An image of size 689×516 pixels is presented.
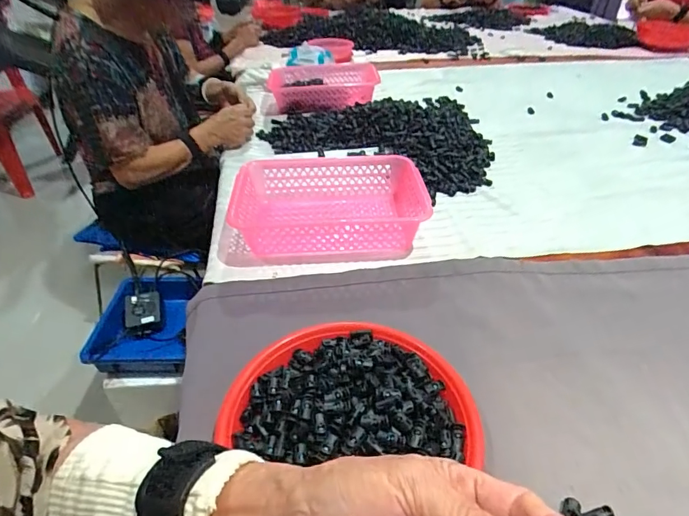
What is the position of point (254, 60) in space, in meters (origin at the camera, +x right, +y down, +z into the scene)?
(-0.330, -0.725, 1.595)

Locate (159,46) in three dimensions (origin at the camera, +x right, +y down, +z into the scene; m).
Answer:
(-0.430, -0.493, 1.009)

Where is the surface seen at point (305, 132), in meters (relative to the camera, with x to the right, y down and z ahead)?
(-0.095, -0.307, 1.060)

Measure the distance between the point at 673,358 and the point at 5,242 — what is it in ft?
7.559

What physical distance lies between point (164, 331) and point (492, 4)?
237.3 cm

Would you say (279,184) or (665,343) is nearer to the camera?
(665,343)

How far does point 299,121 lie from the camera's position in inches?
44.29

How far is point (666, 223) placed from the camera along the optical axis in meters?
0.750

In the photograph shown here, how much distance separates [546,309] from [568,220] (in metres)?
0.256

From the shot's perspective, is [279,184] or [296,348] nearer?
[296,348]

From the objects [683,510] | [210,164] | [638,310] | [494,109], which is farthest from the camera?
[494,109]

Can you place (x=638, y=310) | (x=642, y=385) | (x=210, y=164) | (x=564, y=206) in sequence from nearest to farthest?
(x=642, y=385) → (x=638, y=310) → (x=564, y=206) → (x=210, y=164)

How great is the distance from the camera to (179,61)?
1.129 metres

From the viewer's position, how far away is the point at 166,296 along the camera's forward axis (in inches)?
42.09

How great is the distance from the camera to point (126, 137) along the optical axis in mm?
878

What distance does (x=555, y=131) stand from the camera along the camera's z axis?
107.5 cm

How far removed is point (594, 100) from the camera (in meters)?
1.199

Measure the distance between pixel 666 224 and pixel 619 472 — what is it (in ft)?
1.685

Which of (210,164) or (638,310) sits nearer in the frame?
(638,310)

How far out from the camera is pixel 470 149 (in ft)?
3.096

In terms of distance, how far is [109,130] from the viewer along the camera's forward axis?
2.832 ft

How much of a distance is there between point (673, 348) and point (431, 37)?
1.578 metres

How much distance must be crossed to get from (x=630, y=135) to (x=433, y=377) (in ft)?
3.042
